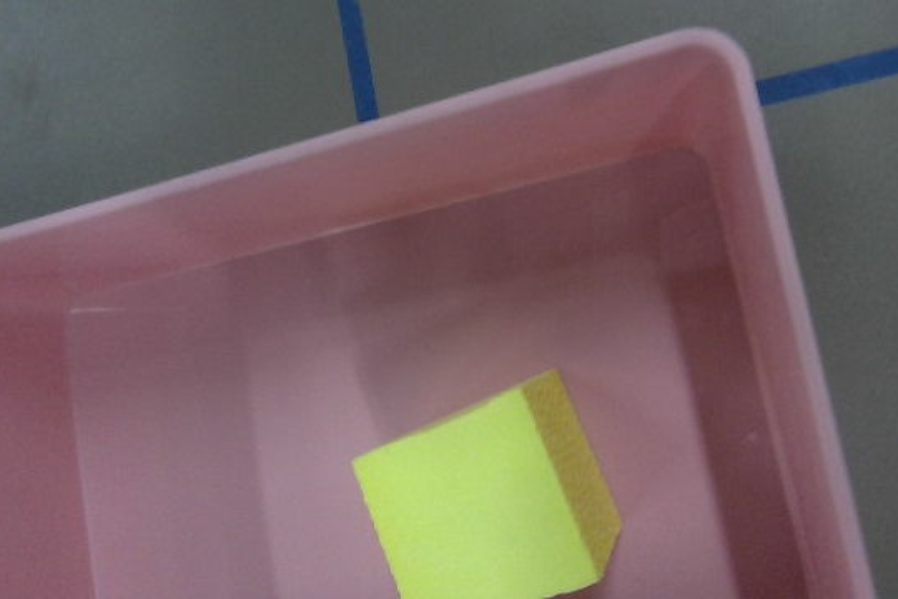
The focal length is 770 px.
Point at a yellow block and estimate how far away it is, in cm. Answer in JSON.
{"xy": [489, 503], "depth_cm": 25.2}
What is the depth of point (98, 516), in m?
0.363
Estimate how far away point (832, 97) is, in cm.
29.7
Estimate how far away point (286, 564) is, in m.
0.335
